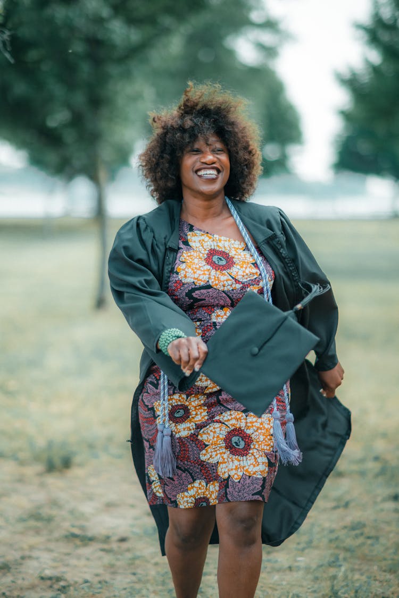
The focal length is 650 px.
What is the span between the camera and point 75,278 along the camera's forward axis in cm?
1777

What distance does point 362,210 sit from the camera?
68.8 meters

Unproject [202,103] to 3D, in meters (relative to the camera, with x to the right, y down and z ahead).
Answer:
(0.01, -0.91, 3.00)

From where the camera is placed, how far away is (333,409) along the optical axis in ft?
10.5

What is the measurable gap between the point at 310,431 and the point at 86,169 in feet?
33.0

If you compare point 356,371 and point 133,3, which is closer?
point 356,371

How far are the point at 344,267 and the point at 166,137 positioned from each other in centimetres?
1752

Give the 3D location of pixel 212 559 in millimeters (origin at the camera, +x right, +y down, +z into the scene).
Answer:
(75, 1497, 3721)

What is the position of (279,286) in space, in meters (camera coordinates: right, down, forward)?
(0.35, -0.06, 2.84)

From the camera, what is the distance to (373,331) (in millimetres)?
10156

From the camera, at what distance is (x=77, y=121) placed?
10625mm

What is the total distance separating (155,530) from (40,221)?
1740 inches

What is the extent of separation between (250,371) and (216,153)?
3.59ft

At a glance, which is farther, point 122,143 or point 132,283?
point 122,143

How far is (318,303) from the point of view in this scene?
2.92 metres

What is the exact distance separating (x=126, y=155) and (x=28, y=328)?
19.3 m

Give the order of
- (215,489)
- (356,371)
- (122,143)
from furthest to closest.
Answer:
(122,143), (356,371), (215,489)

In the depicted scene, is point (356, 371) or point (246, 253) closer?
point (246, 253)

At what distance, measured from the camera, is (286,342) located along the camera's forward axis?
243 centimetres

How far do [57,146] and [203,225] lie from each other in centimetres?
882

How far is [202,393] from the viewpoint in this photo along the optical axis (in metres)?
2.65

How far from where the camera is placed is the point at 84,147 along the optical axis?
1095 cm

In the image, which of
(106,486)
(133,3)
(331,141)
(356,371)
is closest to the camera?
(106,486)
